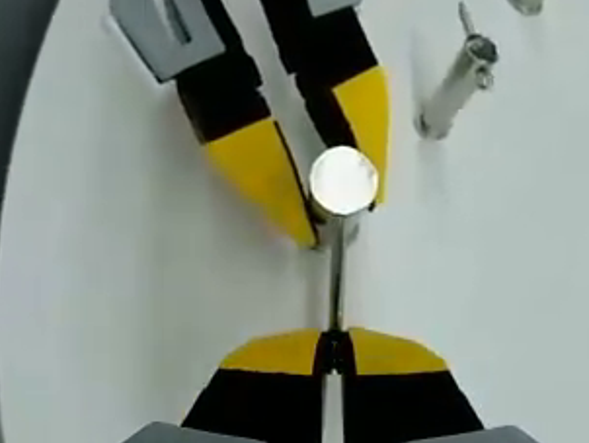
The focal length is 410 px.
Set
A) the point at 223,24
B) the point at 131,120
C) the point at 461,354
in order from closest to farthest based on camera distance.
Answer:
1. the point at 223,24
2. the point at 461,354
3. the point at 131,120

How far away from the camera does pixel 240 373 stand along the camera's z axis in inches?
3.40

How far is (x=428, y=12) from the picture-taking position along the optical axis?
0.20 metres

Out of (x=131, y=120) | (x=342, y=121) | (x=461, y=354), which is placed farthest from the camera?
(x=131, y=120)

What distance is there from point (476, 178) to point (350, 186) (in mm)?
98

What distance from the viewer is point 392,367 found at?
0.09m

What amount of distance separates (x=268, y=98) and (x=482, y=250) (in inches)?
4.81

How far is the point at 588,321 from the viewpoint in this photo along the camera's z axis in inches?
6.48

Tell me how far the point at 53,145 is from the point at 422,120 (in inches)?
7.23

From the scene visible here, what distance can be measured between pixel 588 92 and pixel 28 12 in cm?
36.4

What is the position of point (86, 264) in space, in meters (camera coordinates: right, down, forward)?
(-0.094, 0.023, 0.172)

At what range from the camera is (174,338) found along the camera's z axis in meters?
0.17

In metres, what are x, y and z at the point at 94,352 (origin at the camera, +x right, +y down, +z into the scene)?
(-0.088, 0.061, 0.164)

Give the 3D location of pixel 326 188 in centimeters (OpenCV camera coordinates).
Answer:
(0.9, -0.9, 11.2)

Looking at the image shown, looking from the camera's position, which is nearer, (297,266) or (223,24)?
(223,24)

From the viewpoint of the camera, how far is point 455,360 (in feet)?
0.54

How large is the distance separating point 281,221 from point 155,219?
0.07 metres

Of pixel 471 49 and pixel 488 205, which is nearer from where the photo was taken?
pixel 471 49

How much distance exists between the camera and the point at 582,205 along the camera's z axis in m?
0.18

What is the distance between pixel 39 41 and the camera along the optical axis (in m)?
0.22

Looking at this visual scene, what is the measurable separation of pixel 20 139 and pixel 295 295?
16.4 centimetres

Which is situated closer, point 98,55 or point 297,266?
point 297,266

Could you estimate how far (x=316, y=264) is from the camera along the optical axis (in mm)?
173
